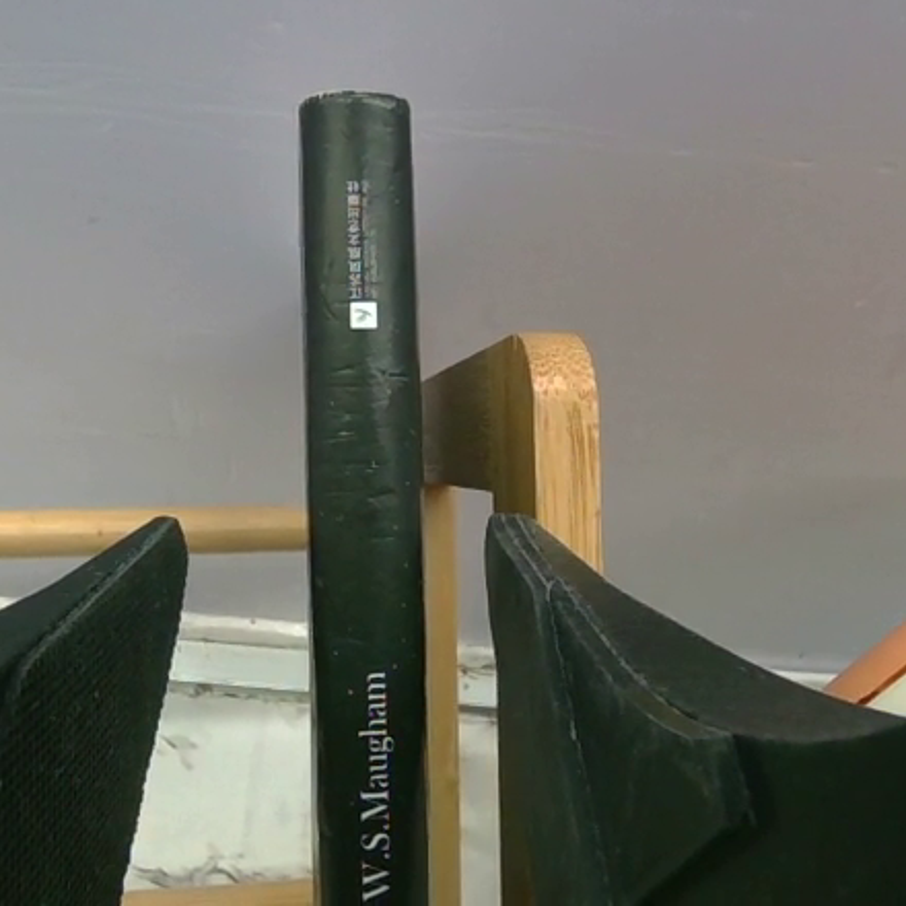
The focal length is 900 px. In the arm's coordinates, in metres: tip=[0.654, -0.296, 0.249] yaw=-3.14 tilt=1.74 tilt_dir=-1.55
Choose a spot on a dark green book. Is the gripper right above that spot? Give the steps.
Dark green book: pixel (355, 132)
Going straight down, the gripper lands at: (336, 533)
Error right in the picture ~ -0.002 m
Error up in the picture ~ 0.021 m
Picture right, in the arm's axes = (cos(yaw), sin(yaw)) = (cos(-3.14), sin(-3.14)) = (-1.000, -0.002)
Picture up, in the arm's axes = (-sin(yaw), cos(yaw)) = (0.002, -1.000)
Move = error right * picture right + error up * picture up = -0.002 * (-1.000, -0.002) + 0.021 * (0.002, -1.000) = (0.002, -0.021) m
Target = tip + move = (0.654, -0.296) + (0.002, -0.021) = (0.656, -0.317) m
Distance to move = sqrt(0.002**2 + (-0.021)**2) = 0.021 m
Lined up (within 0.02 m)? 0.021 >= 0.02, so no
